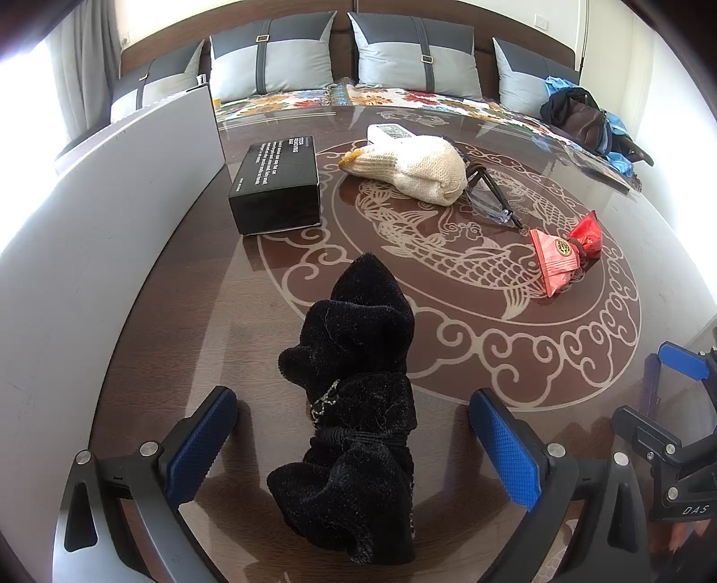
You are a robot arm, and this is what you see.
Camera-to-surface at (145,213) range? It's roughly 14.8 centimeters from the lens.
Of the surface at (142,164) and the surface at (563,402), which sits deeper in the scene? The more distant is the surface at (142,164).
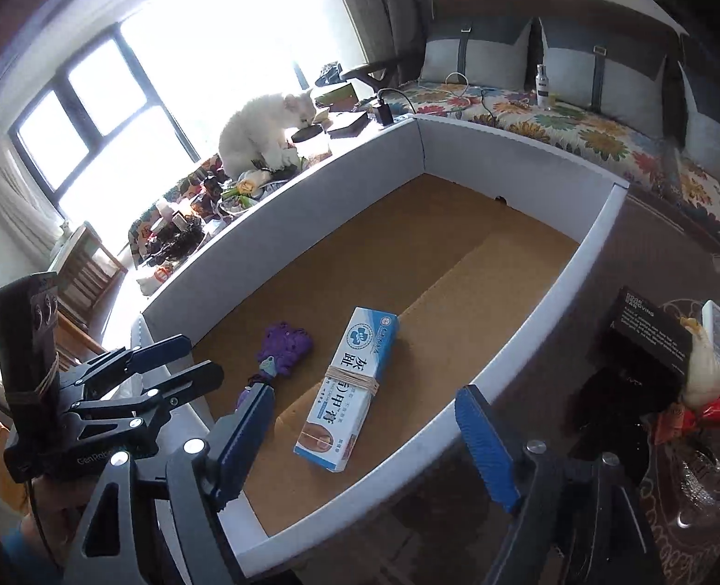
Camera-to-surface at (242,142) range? It's roughly 67.9 centimeters from the lens.
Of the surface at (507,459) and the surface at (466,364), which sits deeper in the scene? The more distant is the surface at (466,364).
